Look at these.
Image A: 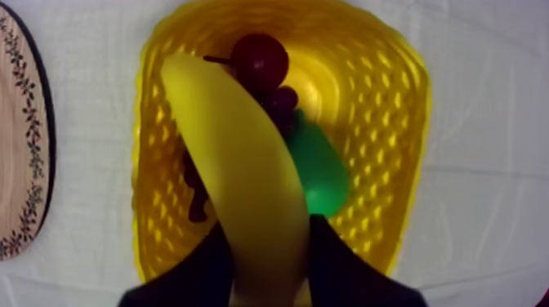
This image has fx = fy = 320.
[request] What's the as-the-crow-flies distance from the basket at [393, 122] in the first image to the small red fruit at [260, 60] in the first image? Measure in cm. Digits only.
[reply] 10.8
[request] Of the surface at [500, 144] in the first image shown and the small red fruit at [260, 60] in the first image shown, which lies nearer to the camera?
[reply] small red fruit at [260, 60] in the first image shown
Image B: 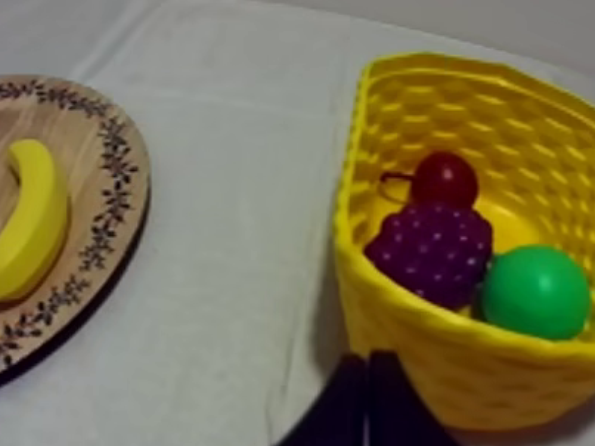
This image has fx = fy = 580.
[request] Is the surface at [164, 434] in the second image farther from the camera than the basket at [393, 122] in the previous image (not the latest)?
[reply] yes
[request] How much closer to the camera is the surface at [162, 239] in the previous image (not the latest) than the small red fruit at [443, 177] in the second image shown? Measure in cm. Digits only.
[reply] 16.1
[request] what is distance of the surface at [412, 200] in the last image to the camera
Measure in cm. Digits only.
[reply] 38.2
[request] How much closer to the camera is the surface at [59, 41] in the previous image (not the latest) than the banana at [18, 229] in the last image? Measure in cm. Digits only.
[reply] 7.2
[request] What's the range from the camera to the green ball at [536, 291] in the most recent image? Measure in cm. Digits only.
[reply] 28.7
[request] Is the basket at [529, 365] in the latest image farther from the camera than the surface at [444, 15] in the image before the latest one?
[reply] no
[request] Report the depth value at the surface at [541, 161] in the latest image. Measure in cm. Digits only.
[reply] 37.4
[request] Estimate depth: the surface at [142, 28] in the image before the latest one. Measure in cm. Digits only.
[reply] 23.8
